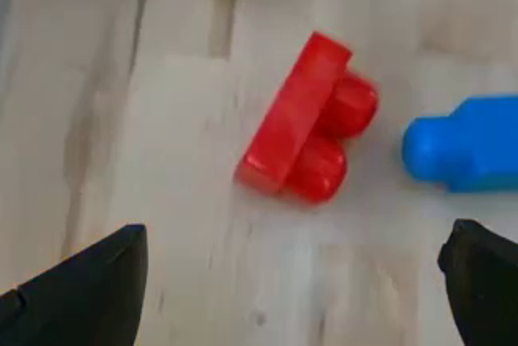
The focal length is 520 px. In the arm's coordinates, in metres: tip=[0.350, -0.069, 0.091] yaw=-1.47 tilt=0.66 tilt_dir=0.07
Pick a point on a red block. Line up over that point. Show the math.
Red block: pixel (303, 123)
Spot straight below the gripper: (266, 280)
Gap right in the image ≈ 0.013 m
Gap up in the image ≈ 0.056 m
Image right, in the arm's axes = (cos(yaw), sin(yaw)) = (cos(-1.47), sin(-1.47)) = (0.101, -0.995)
Image up, in the arm's axes = (-sin(yaw), cos(yaw)) = (0.995, 0.101)
Move = gap right × image right + gap up × image up = 0.013 × (0.101, -0.995) + 0.056 × (0.995, 0.101) = (0.057, -0.007) m
Target = tip + move = (0.350, -0.069) + (0.057, -0.007) = (0.407, -0.076) m
Length of the move = √(0.057² + (-0.007)²) = 0.057 m
Lined up before the move (within 0.02 m)? 0.057 ≥ 0.02, so no
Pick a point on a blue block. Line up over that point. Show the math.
Blue block: pixel (494, 145)
Spot straight below the gripper: (266, 280)
Gap right in the image ≈ 0.085 m
Gap up in the image ≈ 0.047 m
Image right, in the arm's axes = (cos(yaw), sin(yaw)) = (cos(-1.47), sin(-1.47)) = (0.101, -0.995)
Image up, in the arm's axes = (-sin(yaw), cos(yaw)) = (0.995, 0.101)
Move = gap right × image right + gap up × image up = 0.085 × (0.101, -0.995) + 0.047 × (0.995, 0.101) = (0.055, -0.080) m
Target = tip + move = (0.350, -0.069) + (0.055, -0.080) = (0.405, -0.149) m
Length of the move = √(0.055² + (-0.080)²) = 0.097 m
Lined up before the move (within 0.02 m)? 0.097 ≥ 0.02, so no
